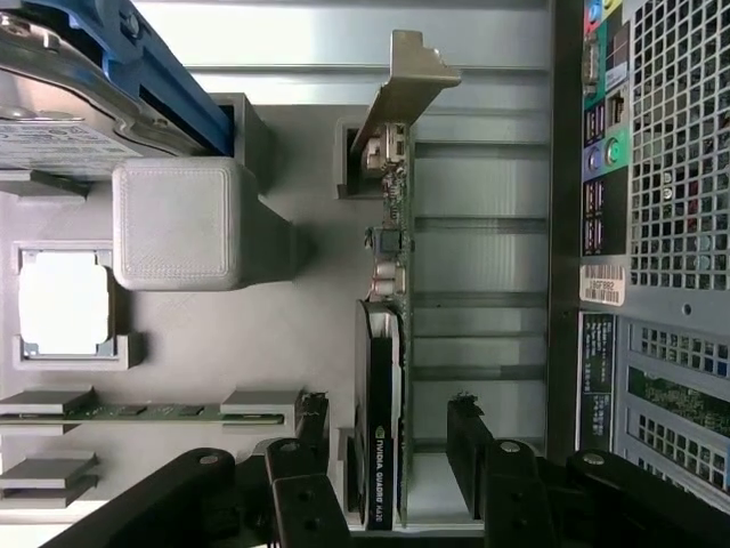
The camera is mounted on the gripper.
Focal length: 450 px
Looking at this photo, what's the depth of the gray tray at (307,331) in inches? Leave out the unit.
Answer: 9.3
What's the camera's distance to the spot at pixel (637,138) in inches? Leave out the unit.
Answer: 7.1
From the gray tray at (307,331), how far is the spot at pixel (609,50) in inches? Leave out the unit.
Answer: 7.6
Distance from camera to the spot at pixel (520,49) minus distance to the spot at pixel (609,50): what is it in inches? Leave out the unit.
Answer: 1.5
